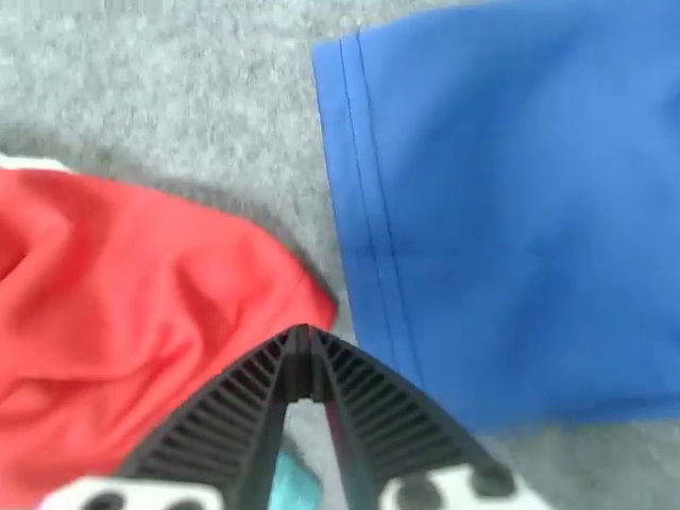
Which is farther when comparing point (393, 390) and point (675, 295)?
point (675, 295)

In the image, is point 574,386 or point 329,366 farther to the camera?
point 574,386

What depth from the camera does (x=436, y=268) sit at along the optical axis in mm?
167

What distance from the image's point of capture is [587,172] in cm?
16.5

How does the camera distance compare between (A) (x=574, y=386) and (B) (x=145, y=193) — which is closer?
(A) (x=574, y=386)

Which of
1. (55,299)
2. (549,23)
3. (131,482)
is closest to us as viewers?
(131,482)

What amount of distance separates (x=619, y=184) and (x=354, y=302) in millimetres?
99

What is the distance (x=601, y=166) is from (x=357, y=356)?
0.374ft

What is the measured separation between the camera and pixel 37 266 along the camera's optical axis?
0.483 feet

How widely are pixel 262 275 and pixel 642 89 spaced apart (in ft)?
0.482

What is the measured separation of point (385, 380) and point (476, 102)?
11.1cm

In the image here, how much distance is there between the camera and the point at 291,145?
0.630 ft

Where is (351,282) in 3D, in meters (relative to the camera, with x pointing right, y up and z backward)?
(0.005, -0.009, -0.171)

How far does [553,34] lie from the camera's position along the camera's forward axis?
0.556ft

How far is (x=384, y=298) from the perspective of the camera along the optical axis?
0.168 m

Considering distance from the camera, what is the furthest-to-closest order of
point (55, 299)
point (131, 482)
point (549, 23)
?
1. point (549, 23)
2. point (55, 299)
3. point (131, 482)

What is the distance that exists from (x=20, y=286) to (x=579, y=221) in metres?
0.179

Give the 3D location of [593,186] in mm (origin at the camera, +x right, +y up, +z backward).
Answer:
(87, 24, -164)

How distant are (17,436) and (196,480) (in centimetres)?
9.4

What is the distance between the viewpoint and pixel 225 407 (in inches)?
3.82

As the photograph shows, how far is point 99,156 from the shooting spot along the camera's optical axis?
0.203 meters

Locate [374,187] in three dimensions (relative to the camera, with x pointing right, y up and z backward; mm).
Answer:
(13, 24, -171)

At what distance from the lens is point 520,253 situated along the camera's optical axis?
164 millimetres
